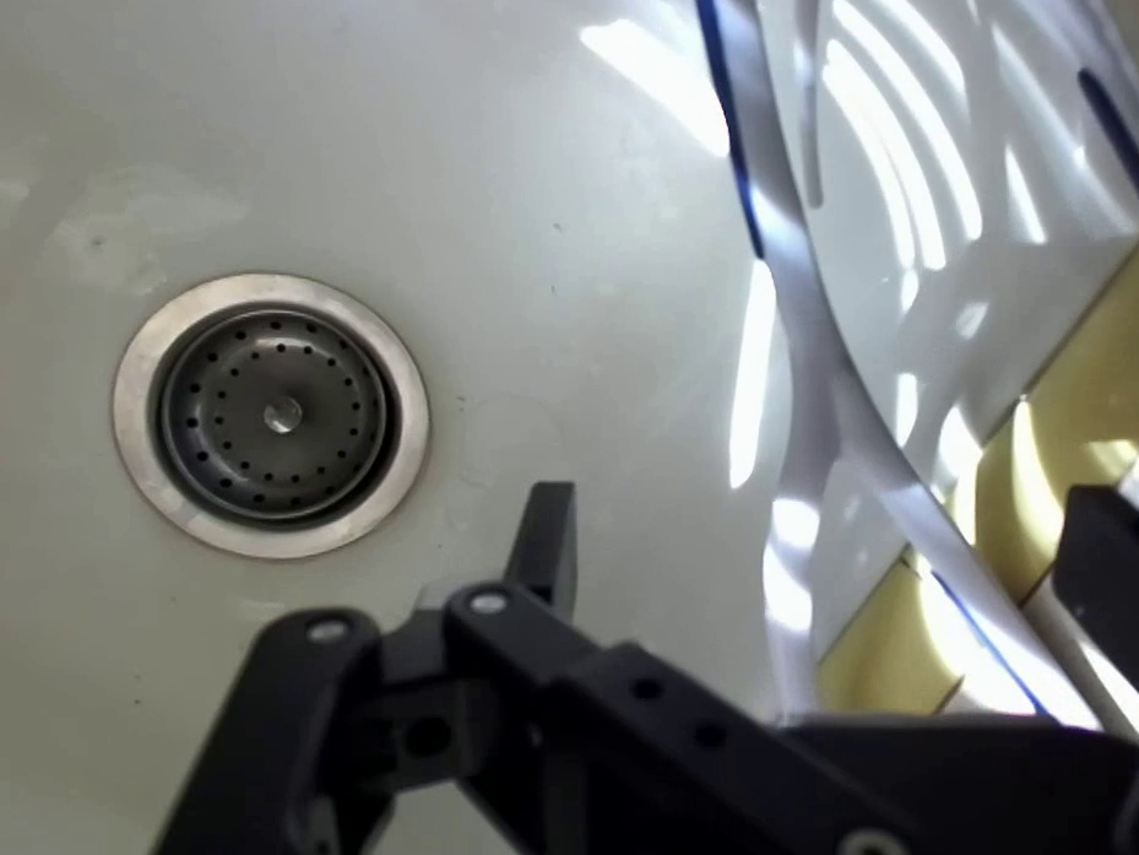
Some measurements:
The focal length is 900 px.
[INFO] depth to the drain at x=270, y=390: 0.337 meters
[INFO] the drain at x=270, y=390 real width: 0.110 meters
